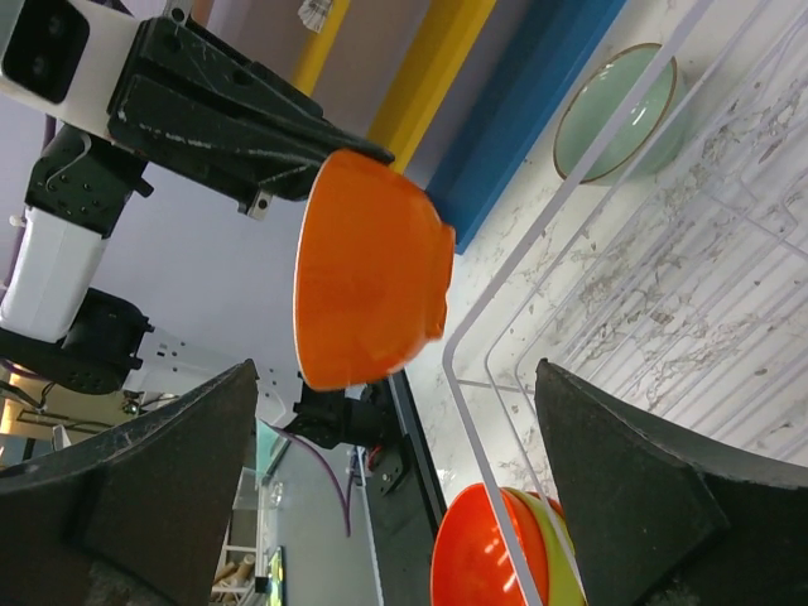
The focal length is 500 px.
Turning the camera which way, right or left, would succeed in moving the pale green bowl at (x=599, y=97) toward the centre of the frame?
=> Right.
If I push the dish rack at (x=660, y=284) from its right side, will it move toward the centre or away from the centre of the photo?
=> Toward the centre.
